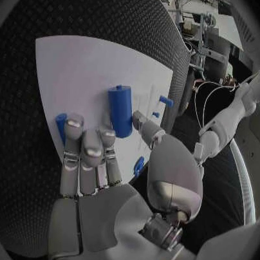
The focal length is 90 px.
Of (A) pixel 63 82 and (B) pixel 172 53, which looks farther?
(B) pixel 172 53

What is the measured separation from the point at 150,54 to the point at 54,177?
0.27 metres

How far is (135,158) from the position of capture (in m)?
0.31

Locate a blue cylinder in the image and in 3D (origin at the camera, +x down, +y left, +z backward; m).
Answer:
(119, 111), at (-0.020, 0.014, -0.118)

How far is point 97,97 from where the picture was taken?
0.369 feet

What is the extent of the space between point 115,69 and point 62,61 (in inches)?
2.93

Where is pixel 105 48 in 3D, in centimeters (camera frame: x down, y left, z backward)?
(-8.6, 3.0, -9.2)

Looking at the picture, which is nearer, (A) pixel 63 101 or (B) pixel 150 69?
(A) pixel 63 101

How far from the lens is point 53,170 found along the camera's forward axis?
9.5cm

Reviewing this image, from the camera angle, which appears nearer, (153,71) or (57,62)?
(57,62)

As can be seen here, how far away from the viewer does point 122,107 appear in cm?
11.5

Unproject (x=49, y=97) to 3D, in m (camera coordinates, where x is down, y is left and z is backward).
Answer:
(-0.029, 0.085, -0.065)

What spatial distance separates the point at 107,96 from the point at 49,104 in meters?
0.08

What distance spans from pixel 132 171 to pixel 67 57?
1.162 ft

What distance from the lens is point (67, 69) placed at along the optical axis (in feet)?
0.23

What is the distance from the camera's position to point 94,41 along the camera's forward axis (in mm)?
78

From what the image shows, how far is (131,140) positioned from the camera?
0.23 meters

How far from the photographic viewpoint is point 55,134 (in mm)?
83
